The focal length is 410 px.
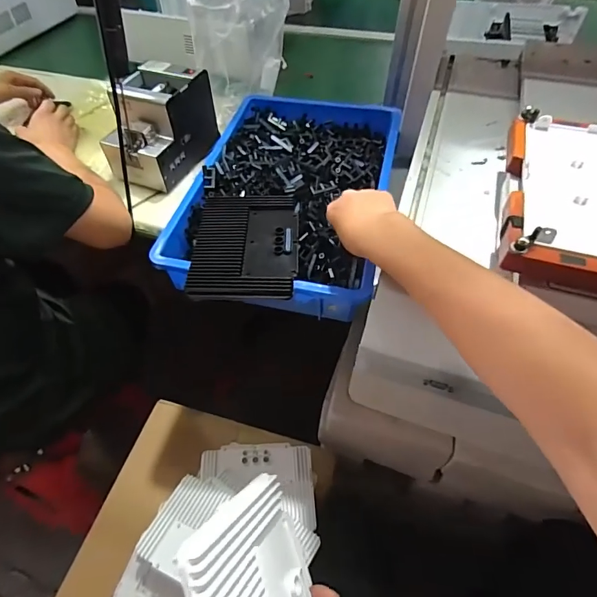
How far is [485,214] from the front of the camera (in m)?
0.453

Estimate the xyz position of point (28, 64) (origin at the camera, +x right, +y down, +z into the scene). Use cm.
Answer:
(-85.7, -74.2, 120.5)

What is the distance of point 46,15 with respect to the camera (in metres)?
1.128

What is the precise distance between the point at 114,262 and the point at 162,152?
33.0 centimetres

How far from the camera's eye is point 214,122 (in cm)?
75.5

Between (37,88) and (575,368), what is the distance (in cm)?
106.1

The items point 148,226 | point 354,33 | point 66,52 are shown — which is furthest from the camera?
point 66,52

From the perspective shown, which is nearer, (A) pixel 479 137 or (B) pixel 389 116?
(A) pixel 479 137

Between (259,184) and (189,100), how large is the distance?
8.66 inches

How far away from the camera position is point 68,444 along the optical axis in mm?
863

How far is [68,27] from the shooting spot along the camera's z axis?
126.6 centimetres

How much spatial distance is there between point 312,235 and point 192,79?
14.14 inches

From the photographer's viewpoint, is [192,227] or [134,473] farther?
[134,473]

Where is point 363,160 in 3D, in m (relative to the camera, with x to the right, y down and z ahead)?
(0.101, -0.223, 0.658)

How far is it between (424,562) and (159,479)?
20.36 inches

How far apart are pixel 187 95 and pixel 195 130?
63mm

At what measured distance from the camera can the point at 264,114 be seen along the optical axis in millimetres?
753

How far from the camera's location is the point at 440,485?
81.0 centimetres

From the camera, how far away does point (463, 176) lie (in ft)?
1.639

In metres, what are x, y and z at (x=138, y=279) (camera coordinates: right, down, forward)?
(-0.383, -0.048, 0.939)

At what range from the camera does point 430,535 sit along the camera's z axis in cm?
81.8

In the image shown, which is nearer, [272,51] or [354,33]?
[272,51]

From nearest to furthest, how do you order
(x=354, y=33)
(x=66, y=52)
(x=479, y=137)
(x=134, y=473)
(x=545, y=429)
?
(x=545, y=429) → (x=479, y=137) → (x=134, y=473) → (x=354, y=33) → (x=66, y=52)
